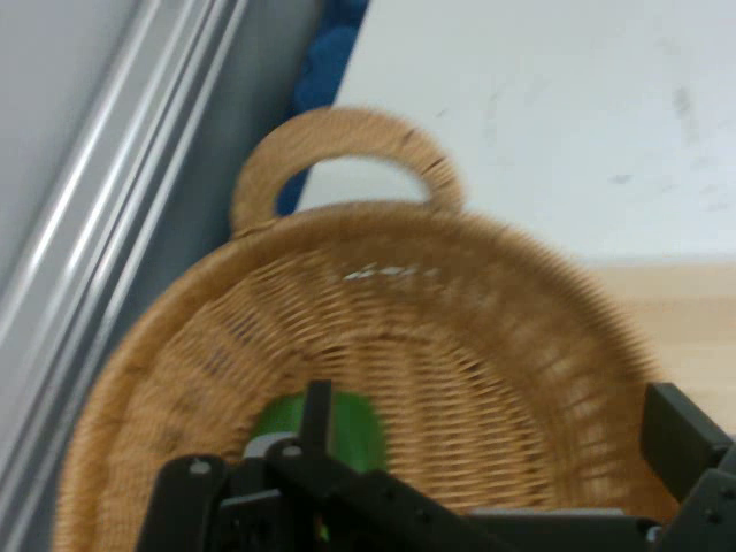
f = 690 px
[request] How much farther into the scene does the spot at pixel column 208, row 214 lie than the spot at pixel column 47, row 39?
[1] 12.4 centimeters
[2] 24.6 centimeters
[3] 6.3 centimeters
[reply] 2
[request] what is distance of the spot at pixel column 458, row 496 to the camera
[1] 20.0 centimeters
[2] 11.4 centimeters
[3] 34.9 centimeters
[4] 6.5 centimeters
[reply] 3
[request] What is the distance between the camera and the spot at pixel column 265, row 150?
[1] 30.8 centimeters
[2] 15.3 centimeters
[reply] 1
[request] Which is closer to the camera if you compare the spot at pixel column 504, row 296 and the spot at pixel column 214, row 91?
[1] the spot at pixel column 504, row 296
[2] the spot at pixel column 214, row 91
[reply] 1
[request] what is distance of the spot at pixel column 199, row 109 to the camera
[1] 58.9 centimeters
[2] 27.9 centimeters
[3] 13.3 centimeters
[reply] 1
